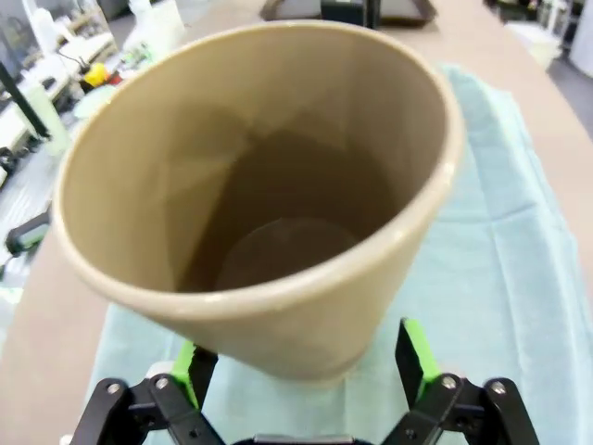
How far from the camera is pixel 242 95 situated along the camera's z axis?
10.0cm

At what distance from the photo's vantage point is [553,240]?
19.2cm

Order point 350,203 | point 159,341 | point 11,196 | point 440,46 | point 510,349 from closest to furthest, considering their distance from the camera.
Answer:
point 350,203 → point 510,349 → point 159,341 → point 440,46 → point 11,196

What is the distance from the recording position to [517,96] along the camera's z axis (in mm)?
314

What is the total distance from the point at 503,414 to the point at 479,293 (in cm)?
13.2

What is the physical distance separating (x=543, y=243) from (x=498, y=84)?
0.796 ft

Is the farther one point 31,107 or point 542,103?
point 31,107

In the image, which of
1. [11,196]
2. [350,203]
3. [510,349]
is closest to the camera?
[350,203]

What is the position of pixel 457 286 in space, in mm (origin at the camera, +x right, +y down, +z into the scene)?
(99, 35, 195)

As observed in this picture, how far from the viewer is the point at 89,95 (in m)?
0.65

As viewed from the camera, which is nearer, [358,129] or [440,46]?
[358,129]

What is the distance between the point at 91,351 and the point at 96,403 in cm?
17.2

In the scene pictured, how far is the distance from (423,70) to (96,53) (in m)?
1.20

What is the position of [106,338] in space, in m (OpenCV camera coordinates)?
(-0.126, 0.070, 0.184)

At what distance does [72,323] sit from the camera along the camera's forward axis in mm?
223

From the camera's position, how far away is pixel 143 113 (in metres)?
0.08

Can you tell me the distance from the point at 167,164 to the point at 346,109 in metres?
0.06

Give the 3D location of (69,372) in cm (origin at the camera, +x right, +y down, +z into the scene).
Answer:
(-17.8, 10.9, 20.0)

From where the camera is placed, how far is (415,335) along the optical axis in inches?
4.63

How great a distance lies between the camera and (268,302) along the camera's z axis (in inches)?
1.70

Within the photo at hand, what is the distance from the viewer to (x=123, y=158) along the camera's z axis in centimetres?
8.3

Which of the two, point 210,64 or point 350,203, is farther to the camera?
point 350,203

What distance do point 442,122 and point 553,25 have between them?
10.668ft
